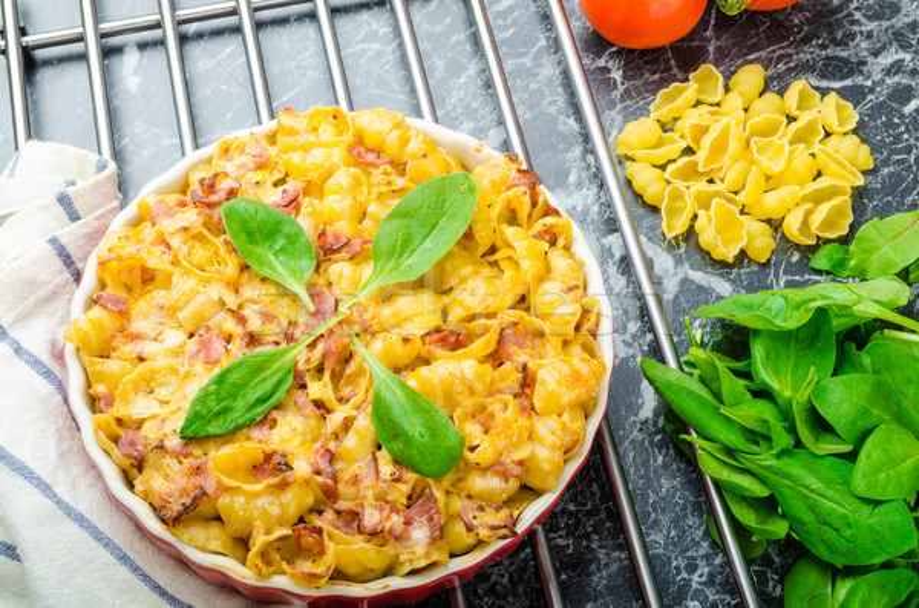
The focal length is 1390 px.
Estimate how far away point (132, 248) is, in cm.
57.3
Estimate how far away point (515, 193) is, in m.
0.576
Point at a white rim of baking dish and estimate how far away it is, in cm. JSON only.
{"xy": [336, 587], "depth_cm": 53.3}
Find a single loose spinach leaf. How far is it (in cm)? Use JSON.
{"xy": [809, 302], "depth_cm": 61.1}
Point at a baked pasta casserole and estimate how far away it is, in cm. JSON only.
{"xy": [322, 420], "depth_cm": 54.8}
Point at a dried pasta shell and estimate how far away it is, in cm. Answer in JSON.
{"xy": [722, 232], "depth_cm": 69.6}
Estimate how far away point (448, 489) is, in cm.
54.3
